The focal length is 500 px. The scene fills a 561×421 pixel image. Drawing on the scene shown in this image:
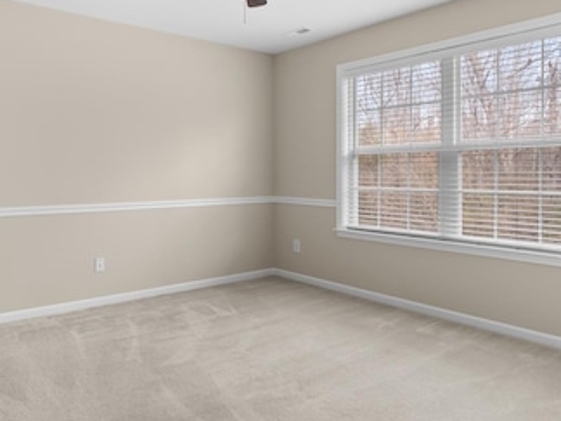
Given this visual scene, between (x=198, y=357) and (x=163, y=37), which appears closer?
(x=198, y=357)

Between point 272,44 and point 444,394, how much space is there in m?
3.61

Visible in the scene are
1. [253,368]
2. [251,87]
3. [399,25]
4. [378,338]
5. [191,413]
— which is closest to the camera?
[191,413]

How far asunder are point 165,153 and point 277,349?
2196mm

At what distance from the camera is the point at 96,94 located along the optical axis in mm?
4072

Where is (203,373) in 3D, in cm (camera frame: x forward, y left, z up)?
(289, 45, -93)

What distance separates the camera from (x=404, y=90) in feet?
14.0

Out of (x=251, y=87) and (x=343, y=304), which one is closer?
(x=343, y=304)

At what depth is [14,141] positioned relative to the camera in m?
3.65

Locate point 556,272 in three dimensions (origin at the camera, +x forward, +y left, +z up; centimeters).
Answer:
(338, -178, -40)

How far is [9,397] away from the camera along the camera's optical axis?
8.22 feet

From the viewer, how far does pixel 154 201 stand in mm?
4524

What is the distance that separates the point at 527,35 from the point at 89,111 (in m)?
3.35

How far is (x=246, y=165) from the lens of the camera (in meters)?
5.26

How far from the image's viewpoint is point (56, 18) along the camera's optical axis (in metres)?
3.79

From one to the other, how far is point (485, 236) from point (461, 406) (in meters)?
1.60

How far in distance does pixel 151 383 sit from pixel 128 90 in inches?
103

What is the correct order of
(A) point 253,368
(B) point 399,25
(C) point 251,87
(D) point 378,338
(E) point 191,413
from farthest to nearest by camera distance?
(C) point 251,87
(B) point 399,25
(D) point 378,338
(A) point 253,368
(E) point 191,413

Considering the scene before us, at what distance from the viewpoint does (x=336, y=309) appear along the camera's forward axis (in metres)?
4.23

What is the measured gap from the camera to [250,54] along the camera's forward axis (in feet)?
17.0

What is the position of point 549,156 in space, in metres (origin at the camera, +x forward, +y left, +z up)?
(3.41, -1.78, 0.36)

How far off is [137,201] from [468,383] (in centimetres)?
298

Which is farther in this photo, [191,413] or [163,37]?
[163,37]
